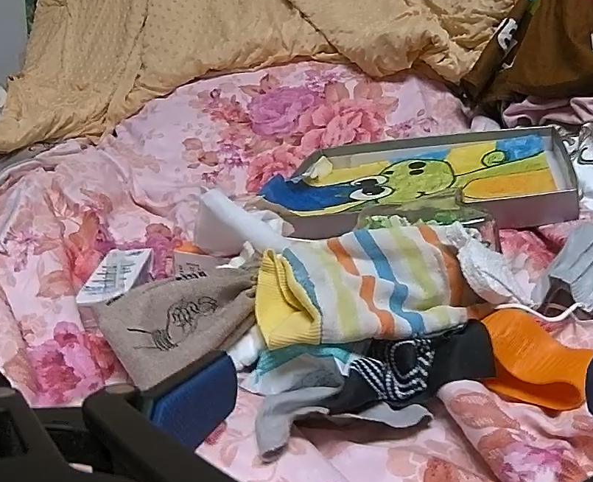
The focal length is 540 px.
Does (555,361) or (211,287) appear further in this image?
(211,287)

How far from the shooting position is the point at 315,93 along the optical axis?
91.5 centimetres

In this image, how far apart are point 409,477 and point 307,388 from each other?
0.090m

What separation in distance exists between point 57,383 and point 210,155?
0.551m

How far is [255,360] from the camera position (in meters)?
0.372

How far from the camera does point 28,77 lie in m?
0.996

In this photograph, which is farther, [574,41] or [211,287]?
[574,41]

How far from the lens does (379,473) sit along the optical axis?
266 millimetres

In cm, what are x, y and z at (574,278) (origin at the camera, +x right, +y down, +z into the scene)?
(19.8, 2.8, 35.6)

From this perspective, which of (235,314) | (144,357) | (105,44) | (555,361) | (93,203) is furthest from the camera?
(105,44)

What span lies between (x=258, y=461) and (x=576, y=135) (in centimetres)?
62.5

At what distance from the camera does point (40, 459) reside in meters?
0.067

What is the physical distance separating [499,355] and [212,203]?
9.98 inches

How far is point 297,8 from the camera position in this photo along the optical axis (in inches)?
39.82

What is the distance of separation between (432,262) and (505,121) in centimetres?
48.7

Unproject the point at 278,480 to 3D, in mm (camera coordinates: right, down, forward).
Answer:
(-13, 119, 257)

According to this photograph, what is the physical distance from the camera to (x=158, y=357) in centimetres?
33.3

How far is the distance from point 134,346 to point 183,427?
24.0cm

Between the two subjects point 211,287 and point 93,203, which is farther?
point 93,203

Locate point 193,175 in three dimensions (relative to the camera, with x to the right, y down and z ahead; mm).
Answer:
(-158, -98, 819)

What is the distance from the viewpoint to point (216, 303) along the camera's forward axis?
376 mm

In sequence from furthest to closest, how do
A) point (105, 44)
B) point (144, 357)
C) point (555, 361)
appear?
point (105, 44) → point (144, 357) → point (555, 361)

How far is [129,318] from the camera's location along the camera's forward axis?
0.348 metres
